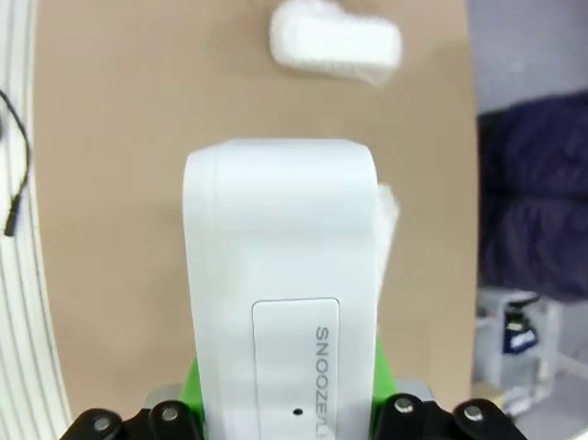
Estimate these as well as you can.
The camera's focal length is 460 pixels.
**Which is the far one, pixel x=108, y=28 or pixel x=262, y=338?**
pixel x=108, y=28

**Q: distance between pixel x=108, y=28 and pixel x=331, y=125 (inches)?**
about 12.0 inches

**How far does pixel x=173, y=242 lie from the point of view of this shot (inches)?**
about 21.3 inches

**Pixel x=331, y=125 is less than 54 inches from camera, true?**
yes

